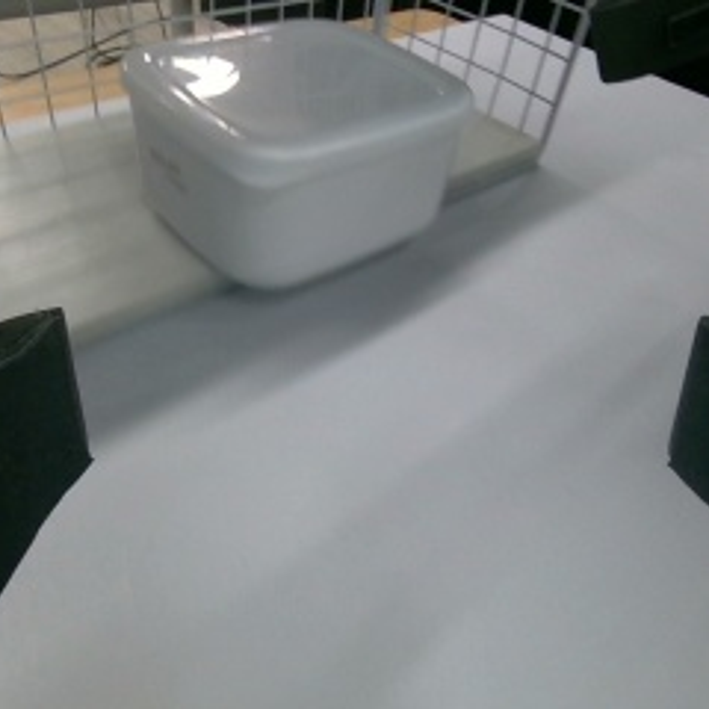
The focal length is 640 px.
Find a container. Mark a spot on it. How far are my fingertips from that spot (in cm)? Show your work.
Where the fingertips would meet: pixel (391, 366), depth: about 11.2 cm
Container: pixel (296, 119), depth: about 23.5 cm
Ahead = object depth - fingertip depth = 23.5 - 11.2 = 12.3 cm
Right of the fingertips: about -2.4 cm
Down from the fingertips: about -8.8 cm
Straight-line distance = sqrt(ahead^2 + right^2 + down^2) = sqrt(12.3^2 + (-2.4)^2 + (-8.8)^2) = 15.3 cm
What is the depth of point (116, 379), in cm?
24.1
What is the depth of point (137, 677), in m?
0.167
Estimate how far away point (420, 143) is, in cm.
25.7
